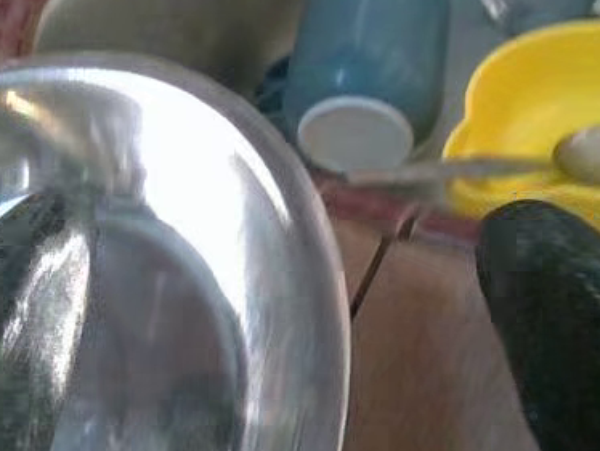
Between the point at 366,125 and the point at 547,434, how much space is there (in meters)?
0.23

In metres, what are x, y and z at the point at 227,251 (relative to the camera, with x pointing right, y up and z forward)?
(-0.014, -0.005, 0.122)

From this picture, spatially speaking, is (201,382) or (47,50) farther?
(47,50)

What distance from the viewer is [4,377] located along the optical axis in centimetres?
6.6

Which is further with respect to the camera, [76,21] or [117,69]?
[76,21]

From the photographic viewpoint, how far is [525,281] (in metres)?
0.09

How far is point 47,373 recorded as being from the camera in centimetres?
7.8

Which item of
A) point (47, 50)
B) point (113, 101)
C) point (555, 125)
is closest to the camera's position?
point (113, 101)

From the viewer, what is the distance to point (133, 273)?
13.5 cm

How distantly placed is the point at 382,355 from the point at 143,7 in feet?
0.75

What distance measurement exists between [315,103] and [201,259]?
19.9 cm

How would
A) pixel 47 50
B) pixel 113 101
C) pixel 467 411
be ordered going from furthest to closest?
pixel 47 50, pixel 113 101, pixel 467 411

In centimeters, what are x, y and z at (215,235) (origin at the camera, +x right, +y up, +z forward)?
(-1.6, -0.2, 12.5)

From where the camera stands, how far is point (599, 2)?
1.234 feet

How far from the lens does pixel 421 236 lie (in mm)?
132

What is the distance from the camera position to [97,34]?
10.54 inches

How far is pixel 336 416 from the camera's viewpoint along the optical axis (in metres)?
0.08

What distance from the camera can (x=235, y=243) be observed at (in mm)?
120

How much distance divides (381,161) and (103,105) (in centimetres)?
19.9

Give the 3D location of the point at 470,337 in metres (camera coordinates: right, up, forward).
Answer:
(0.030, -0.020, 0.119)

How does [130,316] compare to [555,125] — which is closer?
[130,316]

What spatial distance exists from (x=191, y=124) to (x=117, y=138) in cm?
2.0

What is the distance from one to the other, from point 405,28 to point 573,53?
77mm
